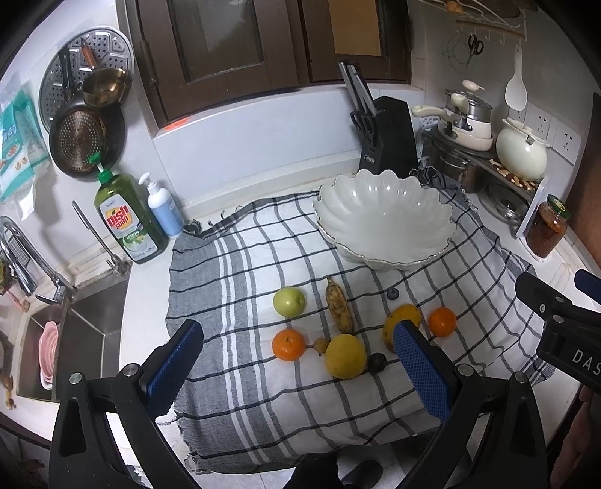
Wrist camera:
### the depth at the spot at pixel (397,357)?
It's about 11.5 in away.

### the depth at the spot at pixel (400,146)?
It's about 19.6 in away.

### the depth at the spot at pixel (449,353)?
It's about 10.9 in away.

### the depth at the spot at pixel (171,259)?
It's about 19.4 in away.

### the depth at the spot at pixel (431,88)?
It's about 19.6 in away.

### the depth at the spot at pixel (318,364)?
It's about 12.0 in away.

